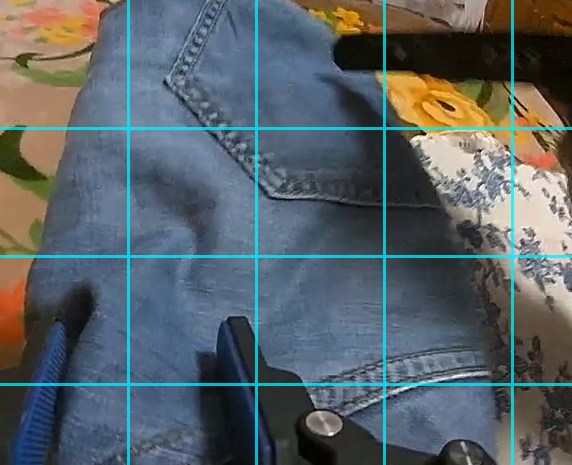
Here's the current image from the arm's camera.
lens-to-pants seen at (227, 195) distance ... 164 mm
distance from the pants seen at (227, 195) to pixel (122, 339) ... 72 mm
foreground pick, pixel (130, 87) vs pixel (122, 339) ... Pixel (122, 339)
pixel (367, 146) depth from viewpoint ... 207 mm
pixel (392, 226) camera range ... 185 mm
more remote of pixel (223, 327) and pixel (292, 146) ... Pixel (292, 146)
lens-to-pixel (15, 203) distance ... 437 mm
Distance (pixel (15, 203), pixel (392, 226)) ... 402 mm
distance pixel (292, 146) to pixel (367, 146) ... 37 mm
